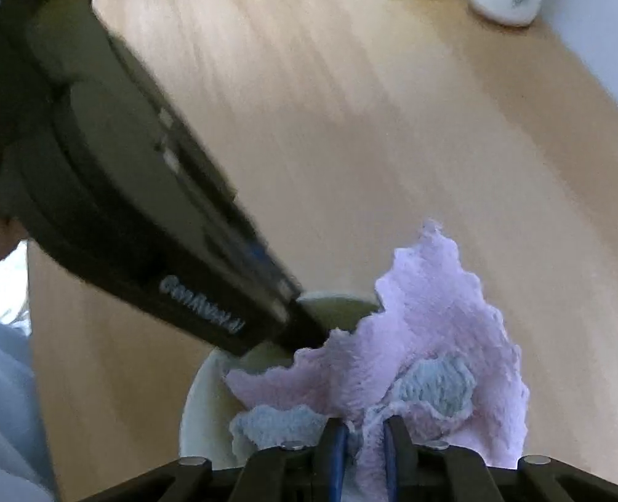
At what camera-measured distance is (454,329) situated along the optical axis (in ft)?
0.420

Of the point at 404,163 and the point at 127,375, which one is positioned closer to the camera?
the point at 127,375

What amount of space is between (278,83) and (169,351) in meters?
0.204

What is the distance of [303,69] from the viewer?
0.331 metres

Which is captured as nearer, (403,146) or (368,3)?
(403,146)

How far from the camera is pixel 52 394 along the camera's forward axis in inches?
8.59

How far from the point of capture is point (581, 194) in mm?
271

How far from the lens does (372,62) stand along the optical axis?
1.093ft

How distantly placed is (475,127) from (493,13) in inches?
6.16

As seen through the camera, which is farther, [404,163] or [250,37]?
[250,37]

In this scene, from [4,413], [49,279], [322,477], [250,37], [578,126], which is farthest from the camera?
[250,37]

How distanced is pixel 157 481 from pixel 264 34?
358 millimetres

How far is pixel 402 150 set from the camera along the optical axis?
288 millimetres

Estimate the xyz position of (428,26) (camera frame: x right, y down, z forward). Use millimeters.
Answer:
(95, -200, 360)

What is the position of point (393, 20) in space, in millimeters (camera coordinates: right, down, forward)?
(66, -205, 364)

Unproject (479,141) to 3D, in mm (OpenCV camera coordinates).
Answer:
(112, -77, 292)

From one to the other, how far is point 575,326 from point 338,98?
216 millimetres

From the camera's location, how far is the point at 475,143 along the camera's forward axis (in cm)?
29.1

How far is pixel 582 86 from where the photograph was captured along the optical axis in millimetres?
324

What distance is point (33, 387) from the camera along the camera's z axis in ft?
0.733

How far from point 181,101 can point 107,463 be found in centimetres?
24.4

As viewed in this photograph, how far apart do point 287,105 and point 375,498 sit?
0.264 m

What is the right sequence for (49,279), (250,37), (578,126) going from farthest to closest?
(250,37) > (578,126) > (49,279)
